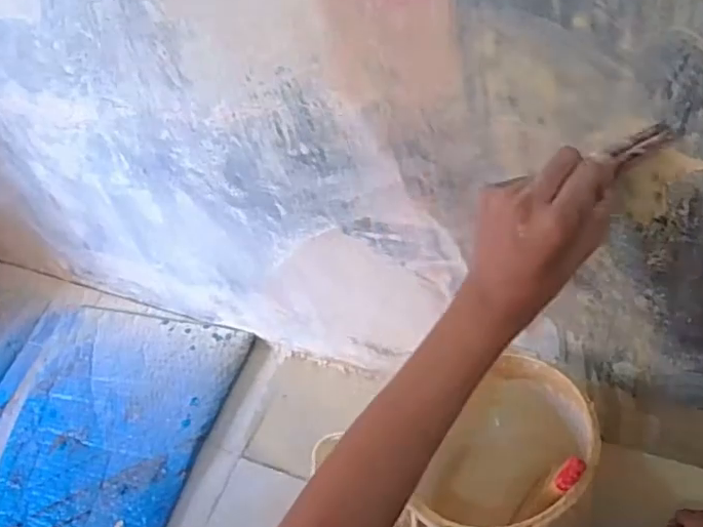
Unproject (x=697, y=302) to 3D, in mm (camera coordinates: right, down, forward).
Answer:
(273, 24, 450)

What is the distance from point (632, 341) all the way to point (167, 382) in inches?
25.80

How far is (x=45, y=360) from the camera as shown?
1038 mm

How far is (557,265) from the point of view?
0.38 metres

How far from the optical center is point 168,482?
0.79 meters

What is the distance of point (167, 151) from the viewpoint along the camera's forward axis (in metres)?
0.68

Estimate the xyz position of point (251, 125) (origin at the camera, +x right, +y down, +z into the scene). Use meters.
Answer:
(-0.096, -0.129, 0.577)

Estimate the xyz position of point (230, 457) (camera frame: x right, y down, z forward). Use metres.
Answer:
(-0.169, 0.249, 0.808)

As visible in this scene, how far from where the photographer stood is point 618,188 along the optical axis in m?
0.41

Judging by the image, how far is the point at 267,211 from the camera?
0.67 meters

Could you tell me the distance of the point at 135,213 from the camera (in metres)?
0.83

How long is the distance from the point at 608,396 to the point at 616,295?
164 mm

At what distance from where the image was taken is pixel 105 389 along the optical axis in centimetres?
94.6

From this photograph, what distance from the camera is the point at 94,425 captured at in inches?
35.64

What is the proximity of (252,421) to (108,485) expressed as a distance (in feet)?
0.78
